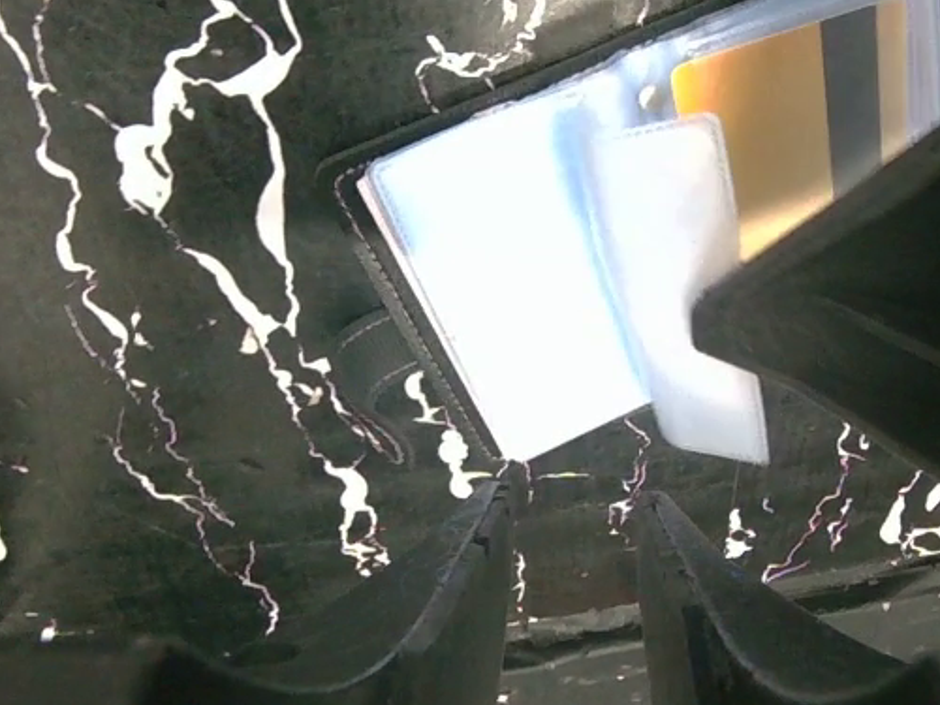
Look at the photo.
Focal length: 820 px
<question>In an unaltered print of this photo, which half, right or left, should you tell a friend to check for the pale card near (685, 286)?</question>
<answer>right</answer>
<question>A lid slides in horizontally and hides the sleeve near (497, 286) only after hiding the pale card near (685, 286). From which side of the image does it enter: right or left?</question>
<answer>right</answer>
